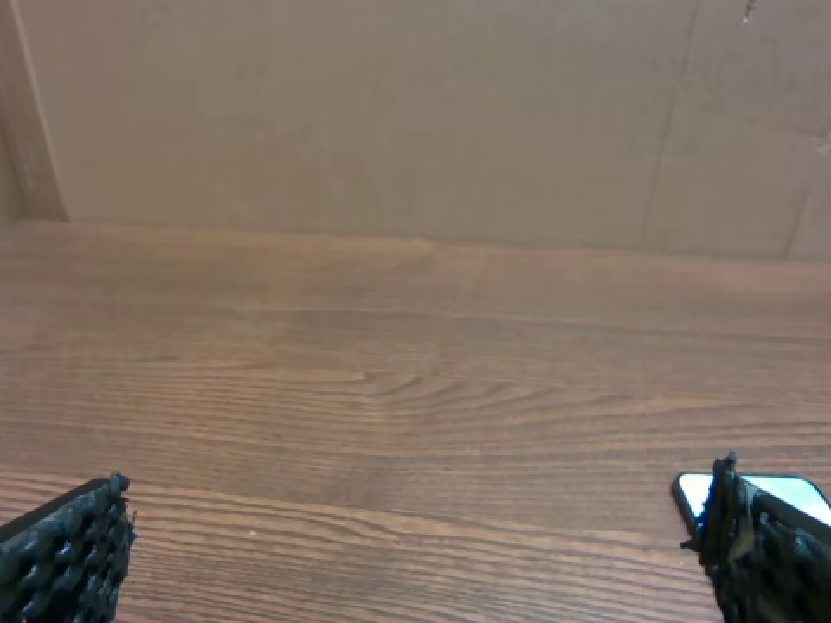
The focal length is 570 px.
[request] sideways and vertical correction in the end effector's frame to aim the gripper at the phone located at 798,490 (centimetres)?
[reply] 21.6 centimetres to the right and 14.6 centimetres down.
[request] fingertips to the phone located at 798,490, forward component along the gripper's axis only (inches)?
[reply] 6.2 inches.
